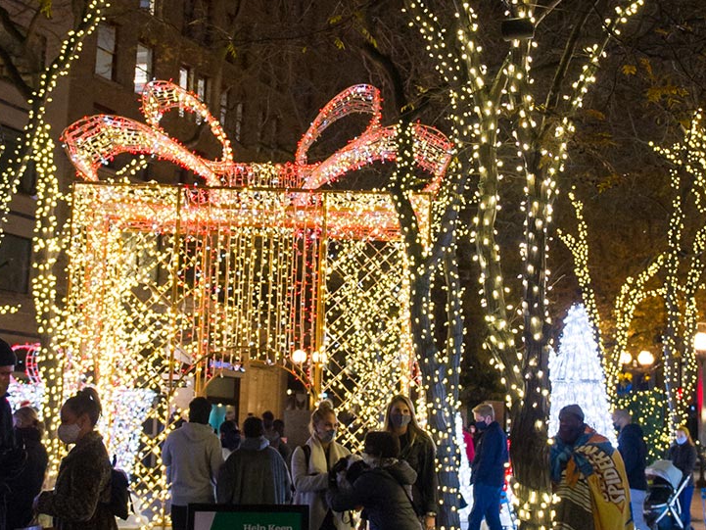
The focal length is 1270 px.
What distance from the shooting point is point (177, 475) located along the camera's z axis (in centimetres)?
1249

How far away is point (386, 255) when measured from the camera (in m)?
17.9

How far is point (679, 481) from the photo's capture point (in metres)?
20.6

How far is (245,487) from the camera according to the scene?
1067 cm

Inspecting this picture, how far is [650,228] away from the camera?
35000 mm

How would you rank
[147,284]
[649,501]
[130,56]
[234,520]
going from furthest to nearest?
[130,56] > [649,501] > [147,284] > [234,520]

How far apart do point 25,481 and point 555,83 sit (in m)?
5.46

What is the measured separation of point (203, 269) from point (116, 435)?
2.51 metres

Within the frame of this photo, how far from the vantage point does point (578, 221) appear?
1077 inches

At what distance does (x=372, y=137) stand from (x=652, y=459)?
56.7ft

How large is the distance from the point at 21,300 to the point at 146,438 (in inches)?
940

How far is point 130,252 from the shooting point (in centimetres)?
1740

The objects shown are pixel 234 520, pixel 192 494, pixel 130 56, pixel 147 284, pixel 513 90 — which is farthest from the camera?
pixel 130 56

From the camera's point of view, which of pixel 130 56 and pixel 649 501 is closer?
pixel 649 501

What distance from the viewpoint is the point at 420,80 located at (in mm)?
18603

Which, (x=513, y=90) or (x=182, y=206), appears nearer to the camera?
(x=513, y=90)

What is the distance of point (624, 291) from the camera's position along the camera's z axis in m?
29.0

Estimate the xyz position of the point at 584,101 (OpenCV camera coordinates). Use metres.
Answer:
(4.15, -2.93, 22.99)

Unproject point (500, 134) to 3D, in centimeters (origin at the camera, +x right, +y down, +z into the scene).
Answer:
(185, -162, 1598)

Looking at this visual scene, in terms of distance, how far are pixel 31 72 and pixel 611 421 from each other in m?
9.07

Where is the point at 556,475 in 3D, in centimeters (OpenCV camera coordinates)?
(176, 182, 1092)

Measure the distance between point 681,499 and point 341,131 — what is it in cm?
1536

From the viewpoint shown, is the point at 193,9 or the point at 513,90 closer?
the point at 513,90
